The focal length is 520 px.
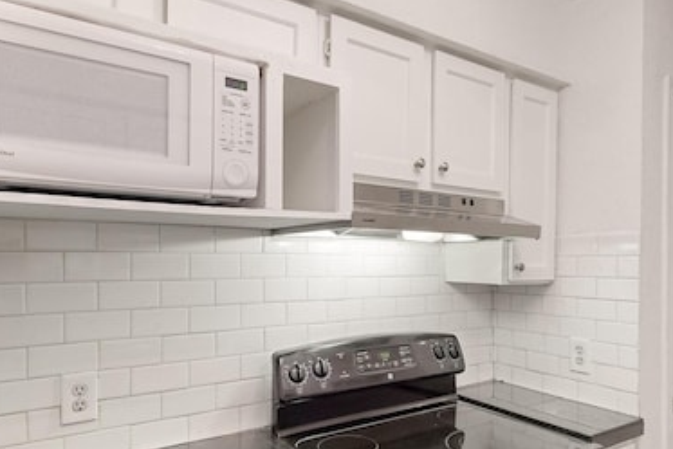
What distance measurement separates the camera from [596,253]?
6.02 feet

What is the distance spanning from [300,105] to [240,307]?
1.98 ft

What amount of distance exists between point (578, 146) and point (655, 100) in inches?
11.5

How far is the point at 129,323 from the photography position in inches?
53.4

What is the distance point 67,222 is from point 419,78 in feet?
3.53

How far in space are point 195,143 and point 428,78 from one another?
909 mm

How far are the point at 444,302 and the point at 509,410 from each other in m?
0.49

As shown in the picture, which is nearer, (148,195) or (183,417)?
(148,195)

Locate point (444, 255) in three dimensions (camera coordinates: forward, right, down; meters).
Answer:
(2.04, 0.44, 0.13)

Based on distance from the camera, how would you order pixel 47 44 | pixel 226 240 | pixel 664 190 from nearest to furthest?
pixel 47 44 → pixel 226 240 → pixel 664 190

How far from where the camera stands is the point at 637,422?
63.3 inches

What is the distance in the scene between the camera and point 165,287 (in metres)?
1.41

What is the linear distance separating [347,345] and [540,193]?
3.11 feet

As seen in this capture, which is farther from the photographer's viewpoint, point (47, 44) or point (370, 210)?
point (370, 210)

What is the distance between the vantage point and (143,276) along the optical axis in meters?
1.38

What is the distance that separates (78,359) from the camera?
1.29 m

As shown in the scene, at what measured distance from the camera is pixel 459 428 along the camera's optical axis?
1.57m

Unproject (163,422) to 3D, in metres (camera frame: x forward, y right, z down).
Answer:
(1.38, -0.46, 0.54)

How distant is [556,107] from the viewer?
79.3 inches

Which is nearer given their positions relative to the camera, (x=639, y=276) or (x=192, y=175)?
(x=192, y=175)

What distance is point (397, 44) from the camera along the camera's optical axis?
62.7 inches

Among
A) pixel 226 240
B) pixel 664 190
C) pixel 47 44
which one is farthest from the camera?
pixel 664 190

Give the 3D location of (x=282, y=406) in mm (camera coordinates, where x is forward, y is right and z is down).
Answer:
(1486, -156, 536)
